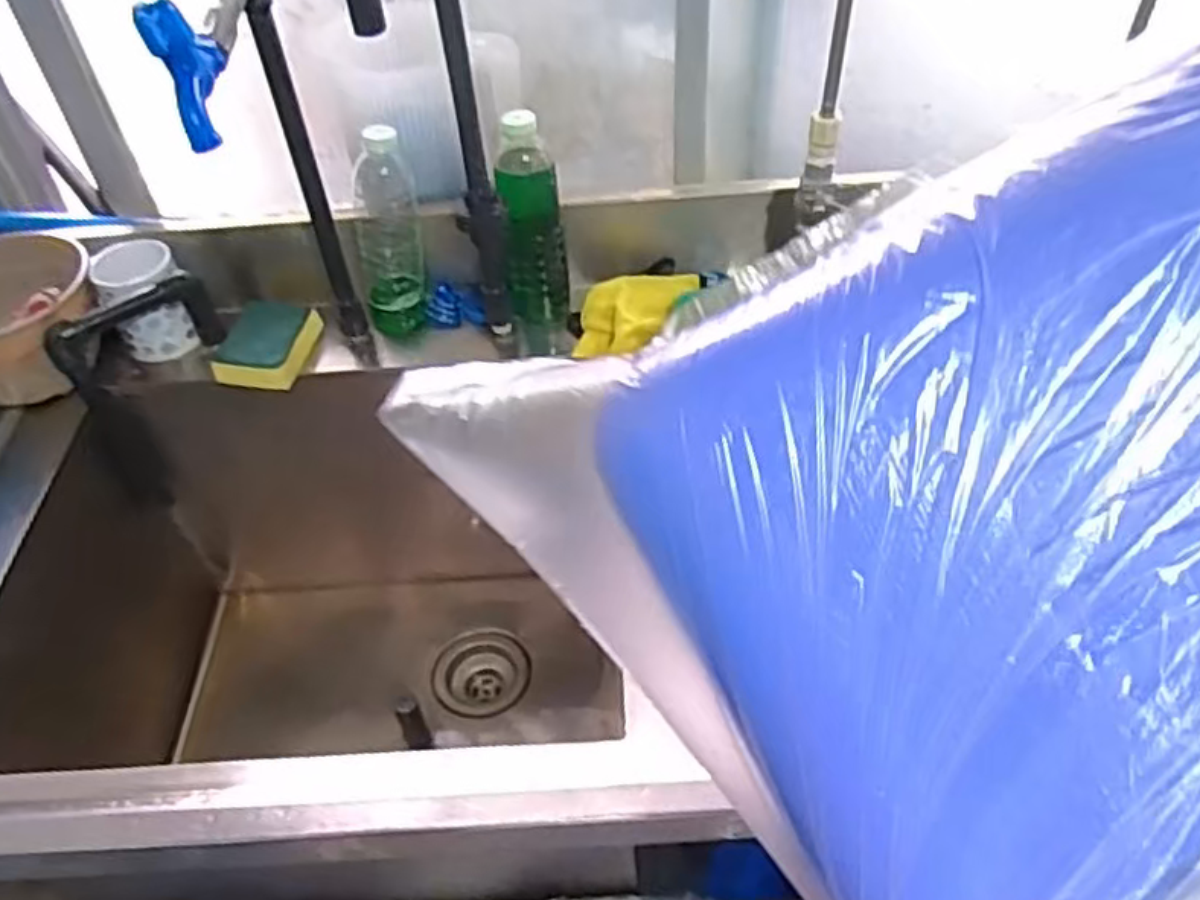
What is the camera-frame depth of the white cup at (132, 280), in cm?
95.0
